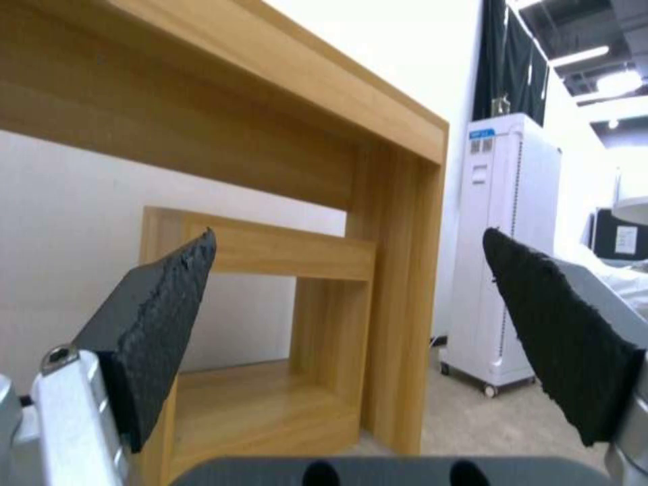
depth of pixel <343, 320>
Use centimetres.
107.1
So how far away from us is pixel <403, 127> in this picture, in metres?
0.828
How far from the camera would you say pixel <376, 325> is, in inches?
42.8
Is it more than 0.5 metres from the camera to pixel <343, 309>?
yes
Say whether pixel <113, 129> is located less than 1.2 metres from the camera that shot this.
yes
